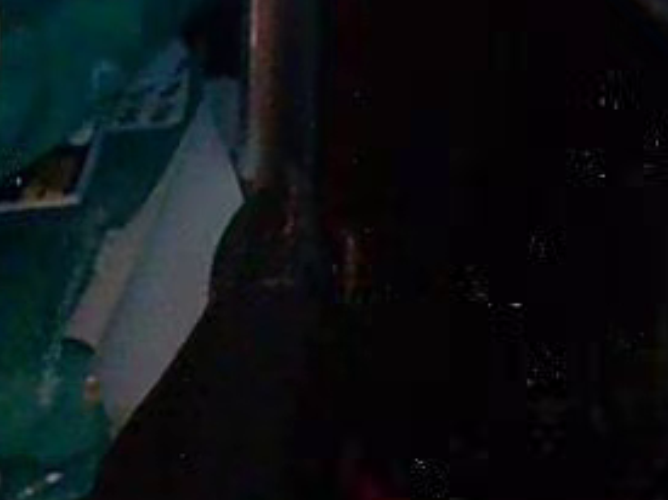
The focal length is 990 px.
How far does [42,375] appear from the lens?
16.36 inches

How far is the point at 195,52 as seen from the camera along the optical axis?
57.2cm

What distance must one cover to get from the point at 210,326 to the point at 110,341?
0.38m

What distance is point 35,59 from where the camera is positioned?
0.48m

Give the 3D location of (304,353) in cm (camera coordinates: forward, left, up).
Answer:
(6.5, 0.2, -0.7)

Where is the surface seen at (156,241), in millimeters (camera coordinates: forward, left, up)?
(471, 84, 4)

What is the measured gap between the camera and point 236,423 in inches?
2.43

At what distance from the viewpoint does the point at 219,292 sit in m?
0.07

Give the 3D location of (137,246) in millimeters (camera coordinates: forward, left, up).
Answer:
(460, 91, 2)

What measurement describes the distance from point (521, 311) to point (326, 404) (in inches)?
0.60

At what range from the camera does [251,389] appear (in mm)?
63

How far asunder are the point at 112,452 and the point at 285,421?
0.01 metres

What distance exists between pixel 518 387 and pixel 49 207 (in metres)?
0.44

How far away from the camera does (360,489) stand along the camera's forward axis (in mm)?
67

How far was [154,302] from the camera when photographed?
0.46m

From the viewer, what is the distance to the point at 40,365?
0.42 m
